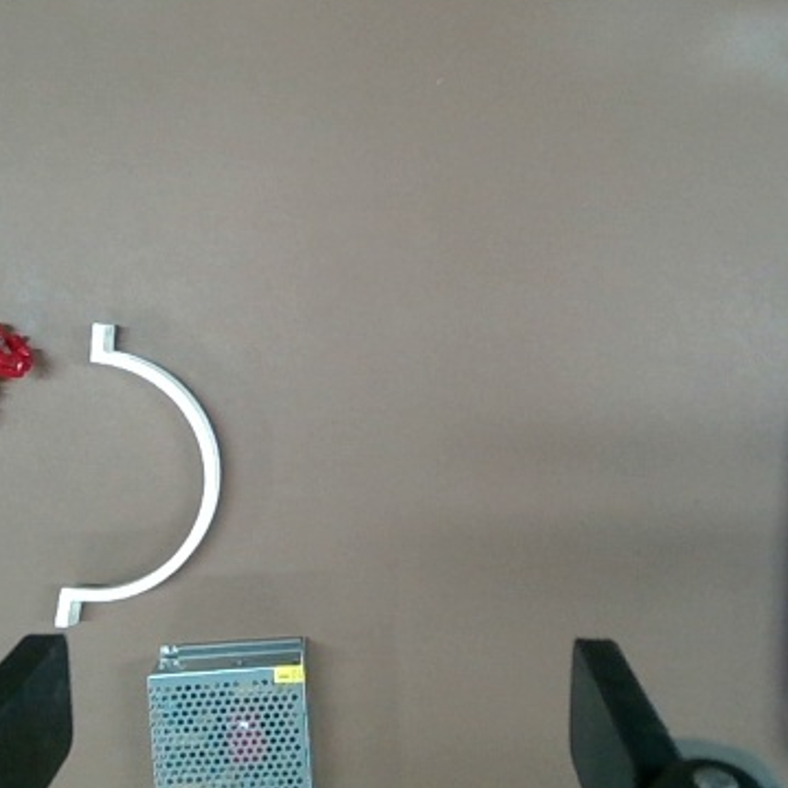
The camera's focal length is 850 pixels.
Operator: How far should you strafe to line up with the perforated metal box near [227, 703]?
Robot: 8.2 cm to the left
Operator: Estimate depth: the perforated metal box near [227, 703].
Robot: approx. 53.3 cm
Operator: How much up-down offset separates the perforated metal box near [227, 703] from the TCP's approach line in the tool frame?
Robot: 18.4 cm down
